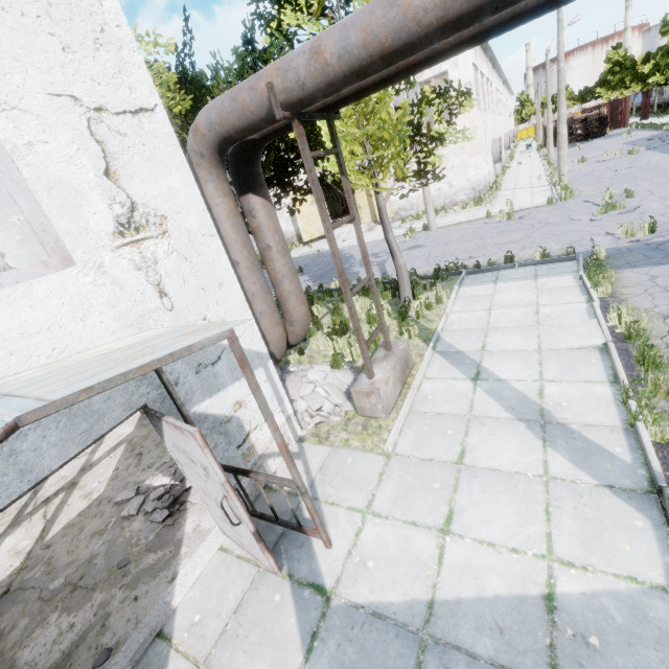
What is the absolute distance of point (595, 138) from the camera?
123 ft

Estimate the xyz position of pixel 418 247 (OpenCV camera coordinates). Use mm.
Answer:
(4127, -4281, 16406)

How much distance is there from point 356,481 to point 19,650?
4.44 metres

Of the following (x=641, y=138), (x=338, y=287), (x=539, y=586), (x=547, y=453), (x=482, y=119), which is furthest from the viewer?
(x=641, y=138)

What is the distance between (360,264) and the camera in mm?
16672

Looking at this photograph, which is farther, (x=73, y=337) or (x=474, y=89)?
(x=474, y=89)

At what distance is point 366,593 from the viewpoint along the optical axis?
3.51m

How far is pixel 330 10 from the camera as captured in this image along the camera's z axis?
25.4 ft

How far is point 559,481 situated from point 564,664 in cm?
180

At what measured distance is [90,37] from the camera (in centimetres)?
347

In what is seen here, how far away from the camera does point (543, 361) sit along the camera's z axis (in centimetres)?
601

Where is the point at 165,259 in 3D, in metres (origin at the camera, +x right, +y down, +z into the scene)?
(-2.05, -0.91, 4.06)

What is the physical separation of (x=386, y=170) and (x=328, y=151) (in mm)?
3480

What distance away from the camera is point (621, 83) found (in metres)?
49.1

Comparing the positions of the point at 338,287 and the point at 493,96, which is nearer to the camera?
the point at 338,287

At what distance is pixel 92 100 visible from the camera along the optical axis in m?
3.46

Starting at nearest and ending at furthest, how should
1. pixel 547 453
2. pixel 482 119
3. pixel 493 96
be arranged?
1. pixel 547 453
2. pixel 482 119
3. pixel 493 96

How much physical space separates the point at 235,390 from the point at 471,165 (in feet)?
76.8

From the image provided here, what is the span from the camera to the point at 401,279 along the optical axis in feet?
33.1

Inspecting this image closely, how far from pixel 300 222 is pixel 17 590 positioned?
85.4ft

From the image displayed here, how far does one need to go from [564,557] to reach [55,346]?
527 centimetres

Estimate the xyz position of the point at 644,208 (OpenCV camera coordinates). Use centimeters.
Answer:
(1089, -443, 1176)

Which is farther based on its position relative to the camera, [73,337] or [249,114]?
[249,114]
